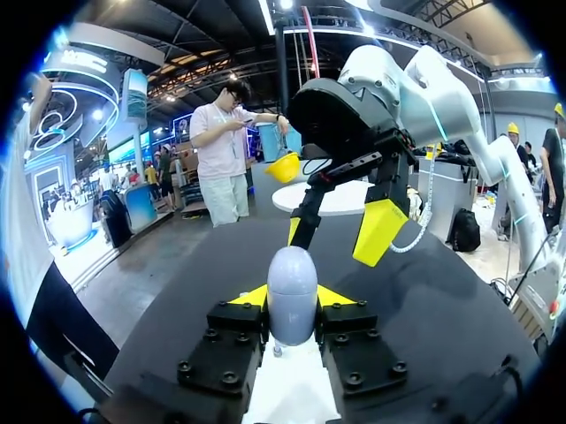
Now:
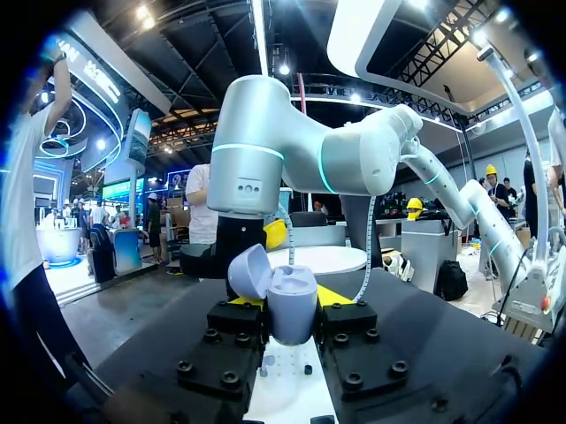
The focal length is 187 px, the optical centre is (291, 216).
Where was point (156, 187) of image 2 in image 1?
[162, 137]
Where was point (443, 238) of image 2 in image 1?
[461, 185]
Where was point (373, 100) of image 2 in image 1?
[388, 34]
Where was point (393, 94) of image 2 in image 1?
[411, 31]
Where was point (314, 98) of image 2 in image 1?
[323, 29]
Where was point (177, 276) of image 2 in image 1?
[193, 220]
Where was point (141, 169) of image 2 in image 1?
[144, 123]
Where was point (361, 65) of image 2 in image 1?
[374, 0]
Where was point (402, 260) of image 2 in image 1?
[420, 201]
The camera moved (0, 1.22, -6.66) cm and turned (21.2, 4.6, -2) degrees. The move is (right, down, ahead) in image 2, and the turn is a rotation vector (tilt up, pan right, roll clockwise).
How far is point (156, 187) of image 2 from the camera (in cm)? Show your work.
Match in image 1: (162, 137)
Lens distortion: too large to triangulate
Estimated depth ≈ 525.6 cm
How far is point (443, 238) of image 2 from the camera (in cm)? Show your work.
Match in image 1: (461, 185)
Lens distortion: too large to triangulate
Estimated depth ≈ 144.2 cm
